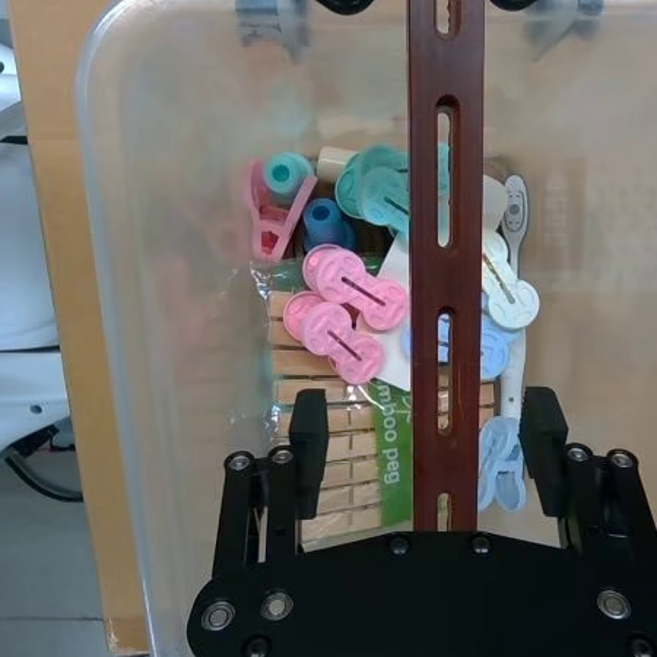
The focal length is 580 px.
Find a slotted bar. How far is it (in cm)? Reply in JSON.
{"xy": [444, 62], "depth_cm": 13.4}
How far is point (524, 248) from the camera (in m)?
0.316
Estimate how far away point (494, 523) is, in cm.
34.6
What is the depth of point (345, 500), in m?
0.300
